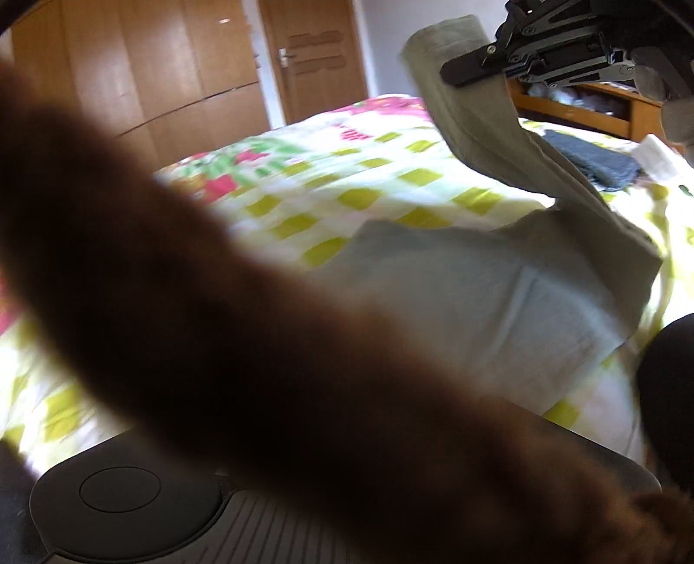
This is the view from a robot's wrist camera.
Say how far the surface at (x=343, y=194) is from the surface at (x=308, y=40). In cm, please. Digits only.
288.6
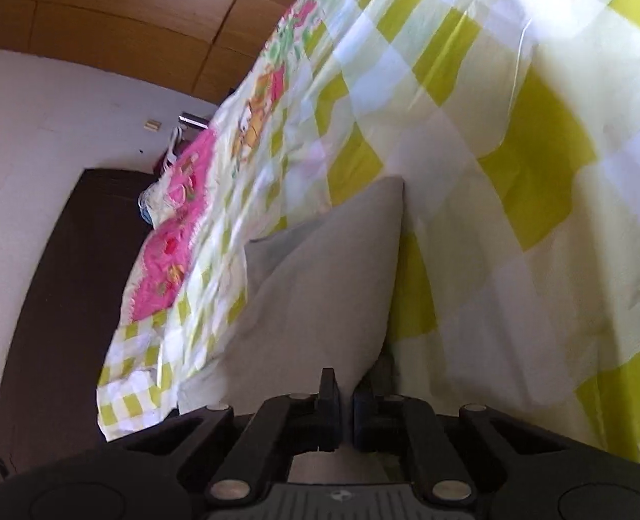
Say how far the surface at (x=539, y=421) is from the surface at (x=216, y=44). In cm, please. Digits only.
252.4
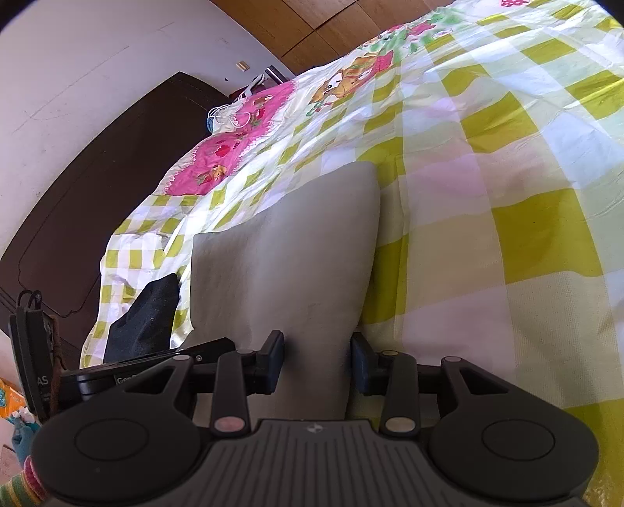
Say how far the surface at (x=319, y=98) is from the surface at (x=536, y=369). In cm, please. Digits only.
75.6
